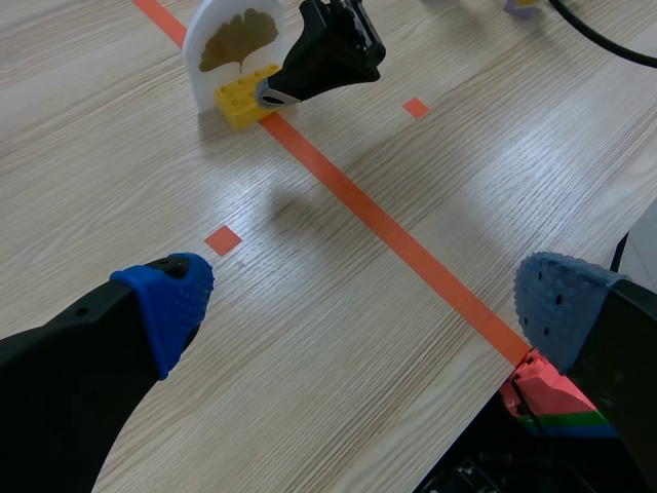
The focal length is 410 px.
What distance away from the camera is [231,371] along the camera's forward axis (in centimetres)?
26.0

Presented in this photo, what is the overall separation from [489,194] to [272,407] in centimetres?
23.7

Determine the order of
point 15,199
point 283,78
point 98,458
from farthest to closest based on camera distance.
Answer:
point 15,199 > point 283,78 > point 98,458

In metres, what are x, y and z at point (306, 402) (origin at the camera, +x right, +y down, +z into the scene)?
(-0.016, 0.094, 0.256)

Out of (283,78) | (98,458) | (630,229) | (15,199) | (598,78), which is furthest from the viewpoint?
(598,78)

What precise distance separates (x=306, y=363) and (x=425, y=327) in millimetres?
86

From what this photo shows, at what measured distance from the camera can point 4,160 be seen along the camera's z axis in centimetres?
31.1

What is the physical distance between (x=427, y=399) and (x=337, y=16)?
0.24 meters

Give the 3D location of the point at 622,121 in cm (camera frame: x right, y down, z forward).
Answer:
(27.9, -12.8, 38.3)

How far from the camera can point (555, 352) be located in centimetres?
9.8

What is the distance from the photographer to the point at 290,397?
0.839ft

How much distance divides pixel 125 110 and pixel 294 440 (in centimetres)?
29.6

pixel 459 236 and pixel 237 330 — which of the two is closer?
pixel 237 330

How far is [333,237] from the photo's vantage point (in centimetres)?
30.6

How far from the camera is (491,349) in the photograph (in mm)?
279

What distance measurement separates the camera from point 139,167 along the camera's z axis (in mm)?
318

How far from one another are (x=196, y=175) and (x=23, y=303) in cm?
14.7

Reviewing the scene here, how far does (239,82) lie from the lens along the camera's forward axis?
0.33m

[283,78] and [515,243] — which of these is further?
[515,243]

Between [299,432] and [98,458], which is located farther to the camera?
[299,432]

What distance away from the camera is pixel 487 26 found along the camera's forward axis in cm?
42.6

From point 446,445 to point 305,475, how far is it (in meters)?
0.09

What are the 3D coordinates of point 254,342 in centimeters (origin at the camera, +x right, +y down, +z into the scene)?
(-5.2, 5.8, 26.8)
